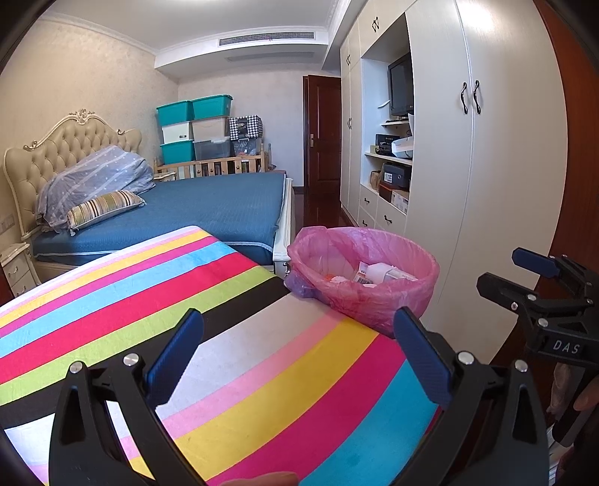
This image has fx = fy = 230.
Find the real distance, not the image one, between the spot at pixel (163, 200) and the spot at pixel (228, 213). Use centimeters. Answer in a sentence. The direct distance between the spot at pixel (163, 200) and the spot at pixel (228, 213) works out to 67.3 centimetres.
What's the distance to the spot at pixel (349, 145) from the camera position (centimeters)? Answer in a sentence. The distance between the lens and the spot at pixel (349, 145) is 237.8 centimetres.
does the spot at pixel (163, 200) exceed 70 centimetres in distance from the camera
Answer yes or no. Yes
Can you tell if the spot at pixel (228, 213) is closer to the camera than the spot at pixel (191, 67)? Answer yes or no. Yes
